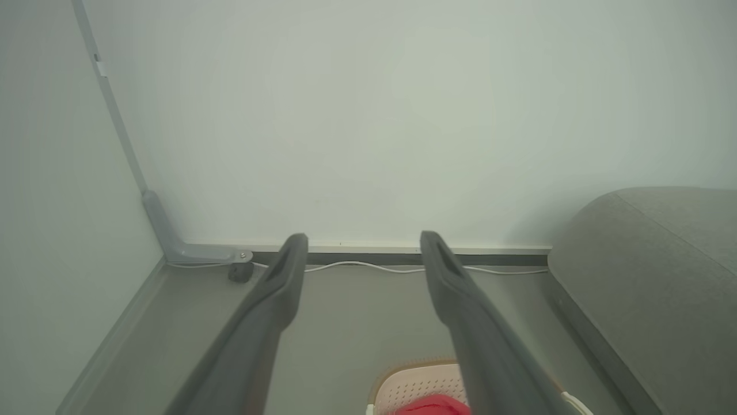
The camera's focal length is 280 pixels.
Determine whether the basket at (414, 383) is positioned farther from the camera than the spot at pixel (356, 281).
No.
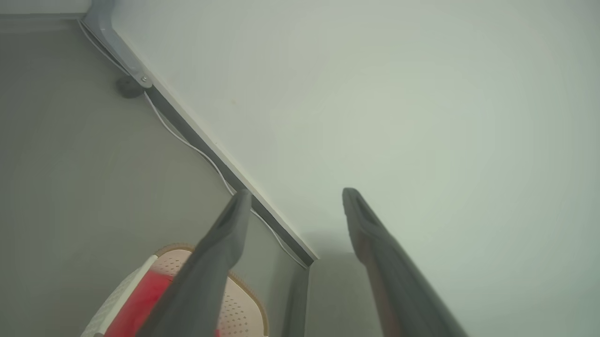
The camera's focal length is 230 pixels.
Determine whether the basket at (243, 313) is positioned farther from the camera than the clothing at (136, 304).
Yes.
